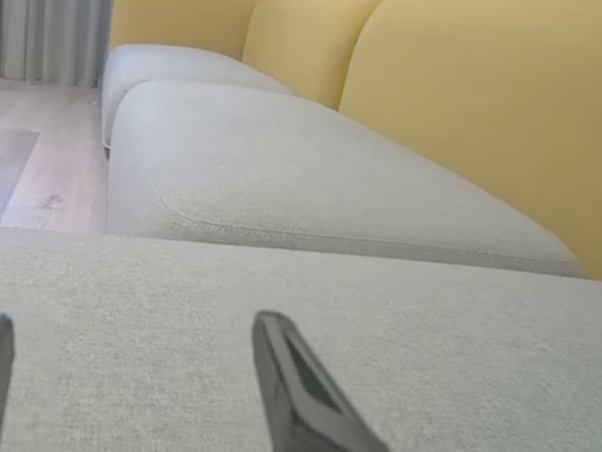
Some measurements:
pixel [443, 194] depth (from camera) (meters): 0.917
pixel [234, 334] depth (meters): 0.344
farther one between pixel [510, 307] and pixel [454, 18]: pixel [454, 18]
pixel [188, 318] z distance from camera (meters): 0.348
pixel [443, 194] → pixel [454, 18] length (meters): 0.578
pixel [150, 49] distance from viewpoint (meters): 2.410
range to pixel [348, 447] (meters): 0.077
